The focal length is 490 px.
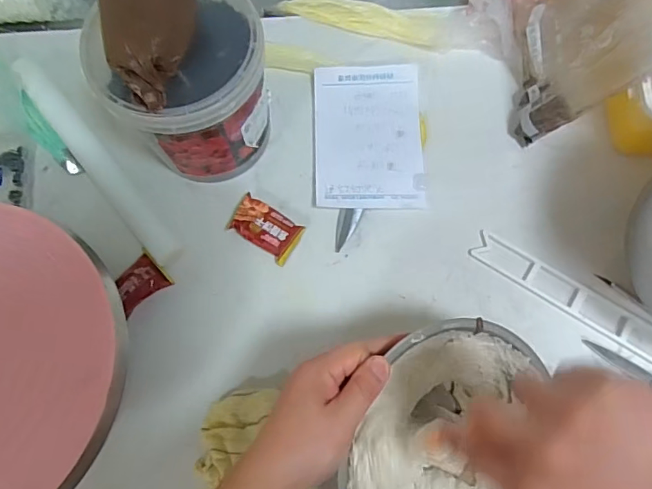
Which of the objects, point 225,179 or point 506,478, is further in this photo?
point 225,179

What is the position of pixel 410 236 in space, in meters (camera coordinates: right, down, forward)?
(0.099, -0.010, 0.579)

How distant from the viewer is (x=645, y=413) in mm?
230

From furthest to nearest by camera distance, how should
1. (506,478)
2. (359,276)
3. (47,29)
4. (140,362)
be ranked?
(47,29)
(359,276)
(140,362)
(506,478)

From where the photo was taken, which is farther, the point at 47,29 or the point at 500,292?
the point at 47,29

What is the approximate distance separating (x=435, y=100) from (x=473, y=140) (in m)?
0.07

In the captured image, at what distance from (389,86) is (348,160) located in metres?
0.11

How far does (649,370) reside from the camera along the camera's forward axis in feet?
1.71

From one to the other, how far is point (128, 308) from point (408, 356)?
0.31 metres

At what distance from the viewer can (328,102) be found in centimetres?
61.5

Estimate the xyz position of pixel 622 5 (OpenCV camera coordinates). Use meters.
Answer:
(0.319, -0.257, 0.533)

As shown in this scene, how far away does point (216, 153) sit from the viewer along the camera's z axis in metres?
0.52

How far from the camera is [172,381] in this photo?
1.695ft

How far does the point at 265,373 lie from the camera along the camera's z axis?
54.5cm

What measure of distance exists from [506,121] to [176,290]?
448 mm

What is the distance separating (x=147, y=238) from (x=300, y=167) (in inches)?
7.82

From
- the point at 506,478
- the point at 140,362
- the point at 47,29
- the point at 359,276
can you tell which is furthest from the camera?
the point at 47,29

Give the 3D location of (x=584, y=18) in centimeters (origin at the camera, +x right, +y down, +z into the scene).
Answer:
(28.6, -25.0, 54.7)

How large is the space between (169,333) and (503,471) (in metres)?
0.38

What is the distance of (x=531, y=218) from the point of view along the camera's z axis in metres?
0.58

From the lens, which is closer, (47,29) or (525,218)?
(525,218)

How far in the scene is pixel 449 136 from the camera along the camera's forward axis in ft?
2.01

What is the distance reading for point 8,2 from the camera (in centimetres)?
64.5
